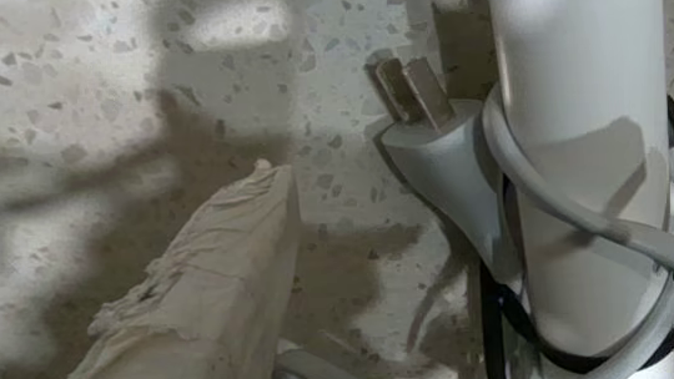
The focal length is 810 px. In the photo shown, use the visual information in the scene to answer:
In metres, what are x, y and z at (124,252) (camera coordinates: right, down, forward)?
(-0.051, 0.016, 0.210)

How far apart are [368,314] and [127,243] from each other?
66 millimetres

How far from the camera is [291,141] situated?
0.671 ft

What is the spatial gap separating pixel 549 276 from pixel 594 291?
11mm

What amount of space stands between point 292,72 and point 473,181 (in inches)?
1.96

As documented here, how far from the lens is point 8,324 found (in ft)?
0.70

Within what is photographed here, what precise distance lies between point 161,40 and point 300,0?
0.104 ft

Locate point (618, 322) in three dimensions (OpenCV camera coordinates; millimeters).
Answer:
(64, 30, 174)

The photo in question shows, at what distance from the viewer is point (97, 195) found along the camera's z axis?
202 millimetres

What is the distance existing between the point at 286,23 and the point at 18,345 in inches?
4.16

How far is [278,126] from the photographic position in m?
0.20

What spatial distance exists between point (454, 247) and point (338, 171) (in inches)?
1.60

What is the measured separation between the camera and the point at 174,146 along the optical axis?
0.660ft

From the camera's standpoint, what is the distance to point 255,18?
192mm

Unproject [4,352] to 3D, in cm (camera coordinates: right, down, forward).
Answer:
(-8.2, 4.1, 21.7)

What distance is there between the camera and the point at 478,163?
18.7 centimetres

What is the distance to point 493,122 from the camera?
172mm

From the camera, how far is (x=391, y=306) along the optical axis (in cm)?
22.9
